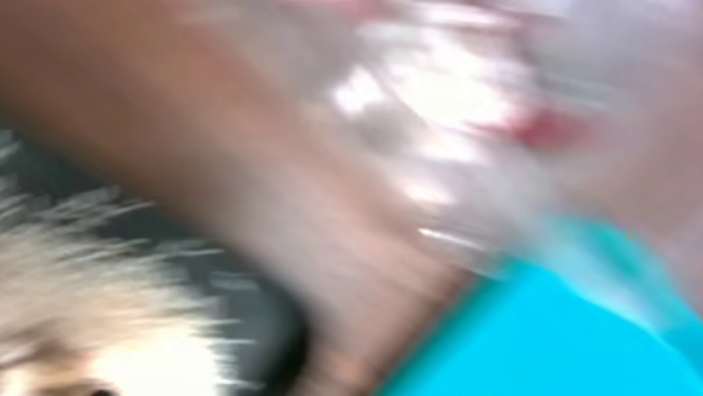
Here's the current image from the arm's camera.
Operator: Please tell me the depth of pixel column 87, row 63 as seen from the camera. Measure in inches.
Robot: 9 inches
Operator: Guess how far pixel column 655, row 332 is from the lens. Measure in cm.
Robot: 32 centimetres
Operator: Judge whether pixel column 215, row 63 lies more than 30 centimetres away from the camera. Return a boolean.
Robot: false
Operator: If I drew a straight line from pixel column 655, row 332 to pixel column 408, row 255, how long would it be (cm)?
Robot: 15 centimetres
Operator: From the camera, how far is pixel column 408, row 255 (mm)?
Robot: 273 millimetres
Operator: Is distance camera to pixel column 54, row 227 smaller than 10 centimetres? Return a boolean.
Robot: false
